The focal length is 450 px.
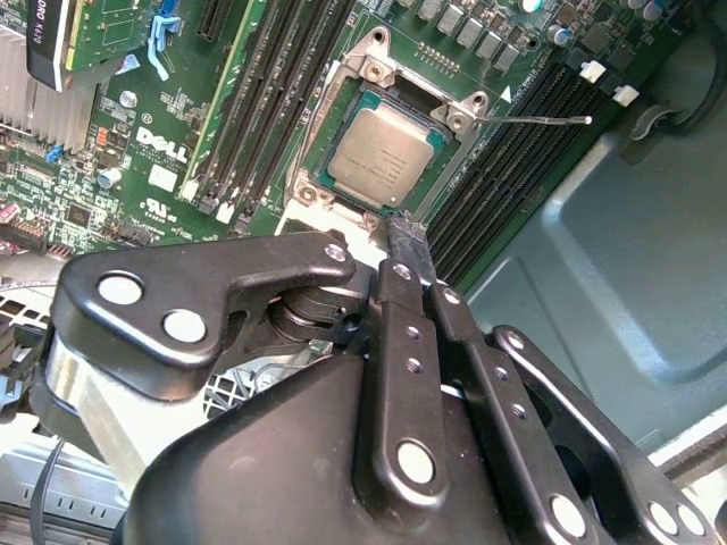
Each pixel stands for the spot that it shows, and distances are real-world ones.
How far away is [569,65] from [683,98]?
0.051 m

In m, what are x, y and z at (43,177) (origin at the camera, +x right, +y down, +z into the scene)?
(-0.172, -0.050, 0.239)

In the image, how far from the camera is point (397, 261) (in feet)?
0.422

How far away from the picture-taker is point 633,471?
89 millimetres

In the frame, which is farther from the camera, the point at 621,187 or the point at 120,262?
the point at 621,187

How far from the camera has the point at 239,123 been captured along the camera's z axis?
218 mm

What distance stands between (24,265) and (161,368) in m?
0.294

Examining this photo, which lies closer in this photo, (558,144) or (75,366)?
(75,366)

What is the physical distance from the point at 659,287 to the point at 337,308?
12.9cm

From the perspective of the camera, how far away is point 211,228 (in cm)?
25.7

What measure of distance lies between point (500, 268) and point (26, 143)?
0.863 feet

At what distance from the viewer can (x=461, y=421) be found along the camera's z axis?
87mm

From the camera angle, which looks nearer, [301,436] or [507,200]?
[301,436]

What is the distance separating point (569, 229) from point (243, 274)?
0.189 meters

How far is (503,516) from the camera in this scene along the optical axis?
0.071 meters

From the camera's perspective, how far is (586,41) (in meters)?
0.197

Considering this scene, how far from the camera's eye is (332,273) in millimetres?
107

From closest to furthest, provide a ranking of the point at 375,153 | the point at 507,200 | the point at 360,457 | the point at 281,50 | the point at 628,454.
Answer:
1. the point at 360,457
2. the point at 628,454
3. the point at 281,50
4. the point at 375,153
5. the point at 507,200

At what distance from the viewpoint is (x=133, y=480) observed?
0.064 metres

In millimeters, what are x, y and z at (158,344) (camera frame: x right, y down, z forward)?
(-30, 11, 65)

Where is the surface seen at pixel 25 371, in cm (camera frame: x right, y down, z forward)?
(-17.0, 5.1, 22.4)

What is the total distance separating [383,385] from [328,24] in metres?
0.177

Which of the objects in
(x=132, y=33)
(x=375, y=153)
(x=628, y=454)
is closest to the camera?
(x=628, y=454)
